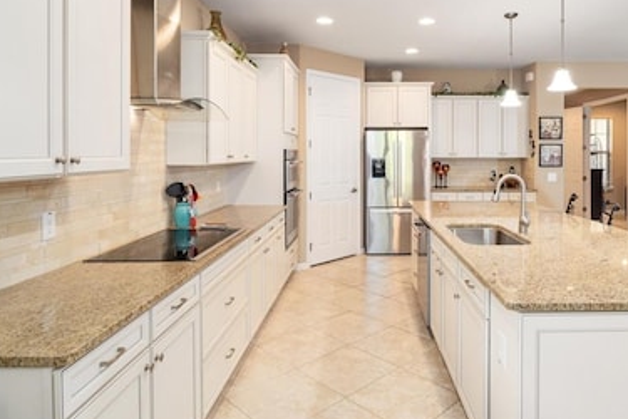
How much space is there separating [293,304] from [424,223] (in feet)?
4.97

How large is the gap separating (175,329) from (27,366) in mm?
677

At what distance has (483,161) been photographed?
640 centimetres

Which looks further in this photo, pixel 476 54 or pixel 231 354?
pixel 476 54

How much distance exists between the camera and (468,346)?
2.18 meters

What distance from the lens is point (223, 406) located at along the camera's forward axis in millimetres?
2643

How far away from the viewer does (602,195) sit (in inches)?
333

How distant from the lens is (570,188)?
6615 millimetres

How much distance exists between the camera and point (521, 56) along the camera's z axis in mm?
5355

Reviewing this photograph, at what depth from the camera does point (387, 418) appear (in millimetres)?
2426

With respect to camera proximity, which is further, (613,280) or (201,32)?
(201,32)

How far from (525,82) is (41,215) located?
625cm

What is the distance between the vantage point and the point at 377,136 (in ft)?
18.7

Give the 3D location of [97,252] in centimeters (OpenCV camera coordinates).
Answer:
(-108, 19, 245)

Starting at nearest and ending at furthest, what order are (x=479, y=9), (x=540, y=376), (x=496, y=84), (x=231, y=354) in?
(x=540, y=376) < (x=231, y=354) < (x=479, y=9) < (x=496, y=84)

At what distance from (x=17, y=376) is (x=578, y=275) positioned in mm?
1923

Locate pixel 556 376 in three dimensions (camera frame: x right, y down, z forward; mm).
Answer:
(864, 579, 1510)

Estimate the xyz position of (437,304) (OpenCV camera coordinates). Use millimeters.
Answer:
(861, 625, 2957)

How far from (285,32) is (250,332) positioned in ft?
10.00

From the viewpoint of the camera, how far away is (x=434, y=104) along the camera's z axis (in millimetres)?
6059

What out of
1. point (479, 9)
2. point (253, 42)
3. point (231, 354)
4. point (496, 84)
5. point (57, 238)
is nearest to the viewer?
point (57, 238)

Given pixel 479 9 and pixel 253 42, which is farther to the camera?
pixel 253 42

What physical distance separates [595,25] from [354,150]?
3.11m
